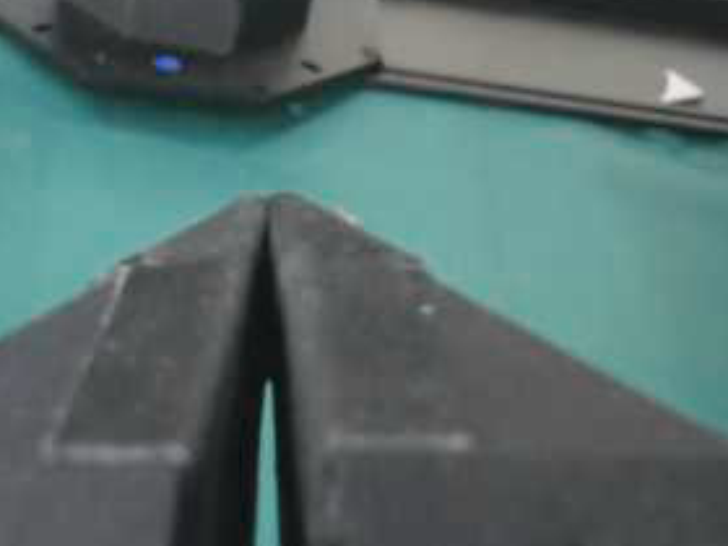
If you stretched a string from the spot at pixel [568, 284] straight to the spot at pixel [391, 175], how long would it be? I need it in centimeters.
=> 10.5cm
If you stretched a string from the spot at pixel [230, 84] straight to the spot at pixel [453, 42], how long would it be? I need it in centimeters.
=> 18.1cm
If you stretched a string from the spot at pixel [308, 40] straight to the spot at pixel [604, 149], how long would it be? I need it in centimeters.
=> 15.9cm
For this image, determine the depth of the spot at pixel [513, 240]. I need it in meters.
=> 0.761m
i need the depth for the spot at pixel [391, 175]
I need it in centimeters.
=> 79.1cm
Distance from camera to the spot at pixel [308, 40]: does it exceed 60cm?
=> Yes
